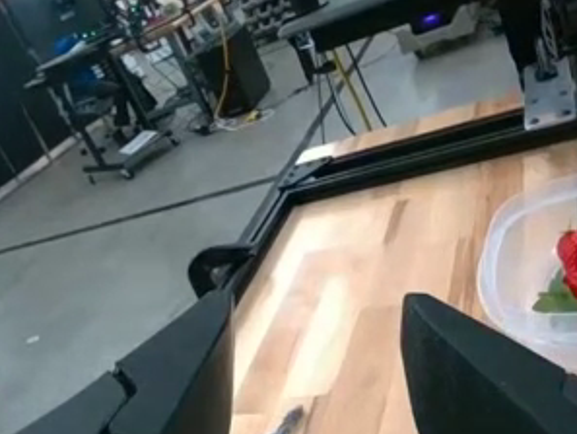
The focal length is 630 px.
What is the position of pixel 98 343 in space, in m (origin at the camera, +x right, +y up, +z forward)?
(-0.835, -0.552, 2.718)

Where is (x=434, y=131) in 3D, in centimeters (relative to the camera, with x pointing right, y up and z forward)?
(20.7, 12.3, 90.9)

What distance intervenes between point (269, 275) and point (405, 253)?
17.8 centimetres

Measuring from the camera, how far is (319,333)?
631mm

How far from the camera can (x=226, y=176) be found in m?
4.01

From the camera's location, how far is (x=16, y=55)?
569.7 cm

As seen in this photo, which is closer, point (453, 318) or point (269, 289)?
point (453, 318)

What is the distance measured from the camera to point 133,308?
289.5 cm

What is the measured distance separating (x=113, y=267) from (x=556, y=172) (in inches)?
119.72

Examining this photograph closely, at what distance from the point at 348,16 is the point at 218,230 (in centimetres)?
229.9

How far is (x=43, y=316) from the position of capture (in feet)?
10.57

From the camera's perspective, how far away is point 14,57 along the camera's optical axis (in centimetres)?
568.2

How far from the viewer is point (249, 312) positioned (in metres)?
0.72

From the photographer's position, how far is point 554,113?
770mm

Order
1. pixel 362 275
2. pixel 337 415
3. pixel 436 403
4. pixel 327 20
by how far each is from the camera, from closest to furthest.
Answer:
pixel 436 403, pixel 337 415, pixel 362 275, pixel 327 20

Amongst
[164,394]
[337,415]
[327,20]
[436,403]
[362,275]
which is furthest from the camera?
[327,20]

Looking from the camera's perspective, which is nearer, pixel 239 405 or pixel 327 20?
pixel 239 405

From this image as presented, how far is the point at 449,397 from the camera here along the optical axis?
0.283 ft

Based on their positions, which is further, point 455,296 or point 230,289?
point 230,289

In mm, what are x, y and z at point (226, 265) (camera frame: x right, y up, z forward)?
(-80, -61, 796)

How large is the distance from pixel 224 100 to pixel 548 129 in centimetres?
458.4

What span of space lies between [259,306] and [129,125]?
200.49 inches

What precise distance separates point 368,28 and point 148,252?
2557 mm
